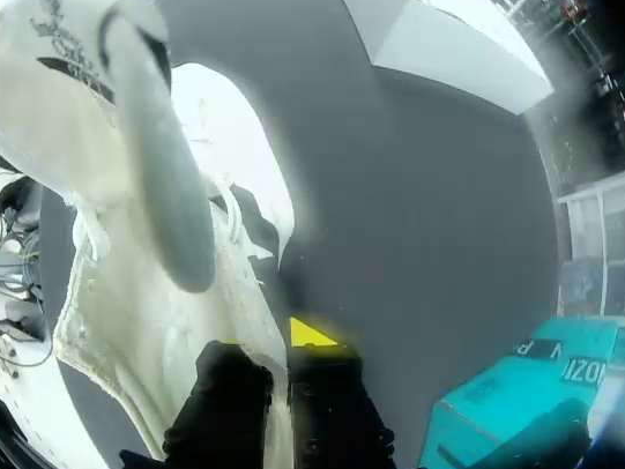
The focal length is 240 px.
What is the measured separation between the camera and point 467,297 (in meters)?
0.199

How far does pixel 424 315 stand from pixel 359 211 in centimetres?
10.7

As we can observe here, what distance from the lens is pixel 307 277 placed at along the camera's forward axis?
17.3cm

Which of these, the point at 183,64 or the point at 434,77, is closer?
the point at 183,64

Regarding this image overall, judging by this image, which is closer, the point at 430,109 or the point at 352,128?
the point at 352,128

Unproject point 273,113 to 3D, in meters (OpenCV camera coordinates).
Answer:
(-0.030, -0.099, 0.181)

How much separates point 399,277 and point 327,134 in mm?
129

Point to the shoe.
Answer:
(142, 298)

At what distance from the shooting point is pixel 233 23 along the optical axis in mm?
188

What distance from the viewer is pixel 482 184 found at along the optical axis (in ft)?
0.712

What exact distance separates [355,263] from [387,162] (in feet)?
0.295

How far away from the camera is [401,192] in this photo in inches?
7.65

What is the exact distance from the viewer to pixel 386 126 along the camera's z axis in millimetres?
199

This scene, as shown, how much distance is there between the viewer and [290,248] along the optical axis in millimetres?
173

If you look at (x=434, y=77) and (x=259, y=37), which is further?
(x=434, y=77)

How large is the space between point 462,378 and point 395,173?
0.225m

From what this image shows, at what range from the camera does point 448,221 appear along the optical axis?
0.202m

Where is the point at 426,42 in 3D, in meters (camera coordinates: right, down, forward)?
(0.118, -0.182, 0.161)
